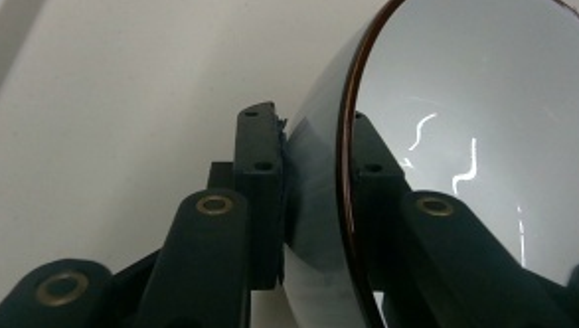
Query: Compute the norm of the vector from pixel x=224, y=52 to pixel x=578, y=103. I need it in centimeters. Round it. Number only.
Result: 11
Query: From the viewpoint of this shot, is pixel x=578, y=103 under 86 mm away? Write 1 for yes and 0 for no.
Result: 0
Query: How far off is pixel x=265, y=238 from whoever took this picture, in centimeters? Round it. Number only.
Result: 8
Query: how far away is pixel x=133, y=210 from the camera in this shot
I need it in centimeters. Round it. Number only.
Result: 14
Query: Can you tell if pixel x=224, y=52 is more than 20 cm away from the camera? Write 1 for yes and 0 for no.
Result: 0
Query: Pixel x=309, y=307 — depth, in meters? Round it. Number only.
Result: 0.09
